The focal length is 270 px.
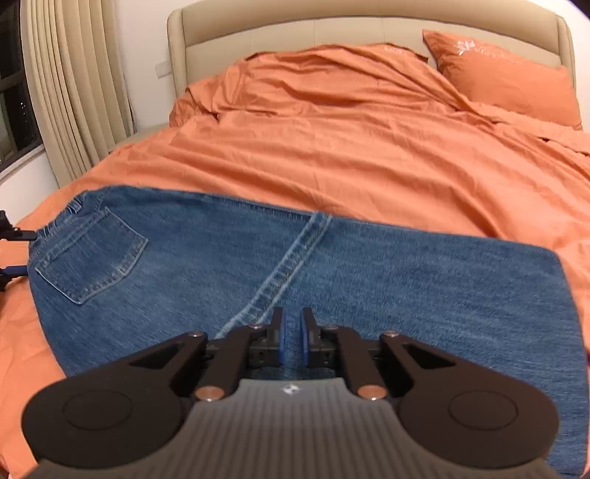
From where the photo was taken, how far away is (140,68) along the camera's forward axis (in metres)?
1.226

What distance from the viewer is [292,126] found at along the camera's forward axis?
0.553m

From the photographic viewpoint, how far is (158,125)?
1420 millimetres

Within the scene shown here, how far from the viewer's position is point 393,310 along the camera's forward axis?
18.5 centimetres

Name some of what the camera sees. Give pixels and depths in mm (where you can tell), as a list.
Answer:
- orange bed [350,147]
- beige padded headboard [368,26]: 799 mm
- blue jeans [295,265]: 233 mm
- orange pillow [505,77]

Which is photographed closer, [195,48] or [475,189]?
[475,189]

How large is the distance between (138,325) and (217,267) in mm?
89

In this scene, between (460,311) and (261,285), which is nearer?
(460,311)

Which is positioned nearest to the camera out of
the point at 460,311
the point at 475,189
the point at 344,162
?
the point at 460,311

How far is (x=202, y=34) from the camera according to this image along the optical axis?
974mm

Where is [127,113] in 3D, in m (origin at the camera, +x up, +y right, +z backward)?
(0.867, -1.054, -1.379)

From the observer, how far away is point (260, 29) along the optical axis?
0.910 meters

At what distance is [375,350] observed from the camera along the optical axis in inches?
3.26

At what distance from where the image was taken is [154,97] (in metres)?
1.342

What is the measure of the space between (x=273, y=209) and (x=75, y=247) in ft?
0.851

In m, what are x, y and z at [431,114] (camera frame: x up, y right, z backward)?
(0.326, 0.341, -0.548)

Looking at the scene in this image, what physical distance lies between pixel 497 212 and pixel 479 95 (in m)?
0.711
